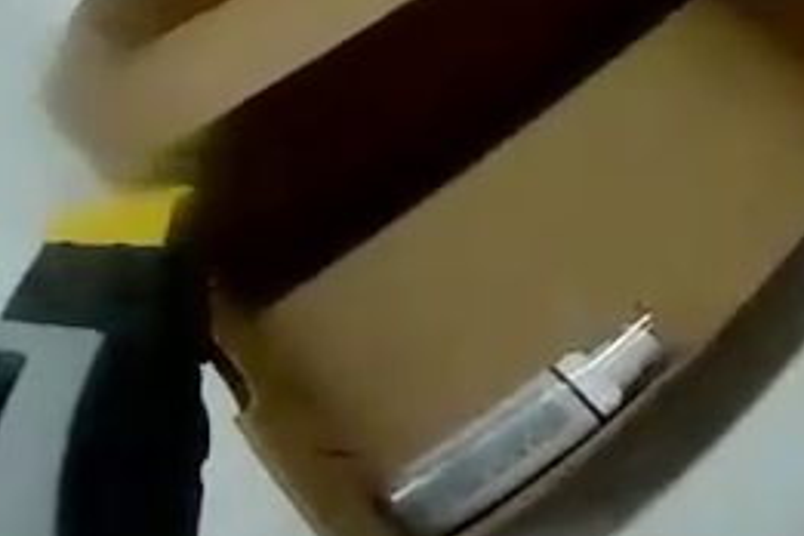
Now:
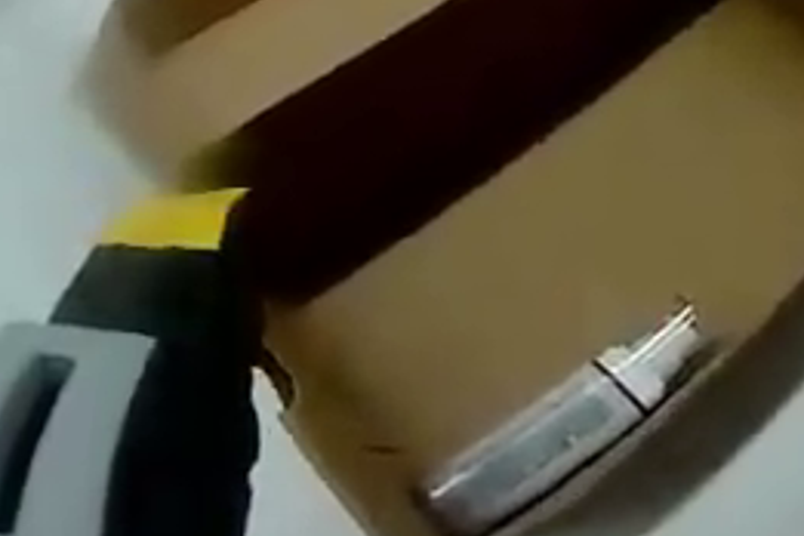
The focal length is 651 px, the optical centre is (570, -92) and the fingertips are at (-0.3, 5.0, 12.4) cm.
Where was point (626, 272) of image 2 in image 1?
[588, 276]
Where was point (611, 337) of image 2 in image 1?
[570, 343]
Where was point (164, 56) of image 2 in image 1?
[127, 57]
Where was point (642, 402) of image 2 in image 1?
[599, 409]
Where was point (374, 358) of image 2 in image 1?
[333, 360]
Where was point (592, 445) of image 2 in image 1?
[550, 451]
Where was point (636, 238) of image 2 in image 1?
[596, 243]
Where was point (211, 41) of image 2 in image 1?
[174, 42]
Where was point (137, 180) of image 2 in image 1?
[93, 178]
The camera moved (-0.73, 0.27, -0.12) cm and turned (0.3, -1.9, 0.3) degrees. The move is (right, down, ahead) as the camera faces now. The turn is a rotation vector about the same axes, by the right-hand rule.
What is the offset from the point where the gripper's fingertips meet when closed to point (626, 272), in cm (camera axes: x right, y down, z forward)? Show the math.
In image 1: (588, 276)
Lens distortion: too large to triangulate
Depth ≈ 23.3 cm
Right of the camera ≈ 2.3 cm
Down from the camera ≈ 14.7 cm
Offset = (right, down, depth) - fingertips = (2.3, 14.7, 23.3) - (-0.3, 5.0, 12.4) = (2.6, 9.7, 10.9) cm
If I closed now, would that point be between the fingertips? no
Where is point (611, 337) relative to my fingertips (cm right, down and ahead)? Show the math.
In image 1: (570, 343)
Lens distortion: too large to triangulate
Depth ≈ 21.2 cm
Right of the camera ≈ 1.6 cm
Down from the camera ≈ 16.6 cm
Offset = (right, down, depth) - fingertips = (1.6, 16.6, 21.2) - (-0.3, 5.0, 12.4) = (1.9, 11.6, 8.8) cm
If I closed now, would that point be between the fingertips? no
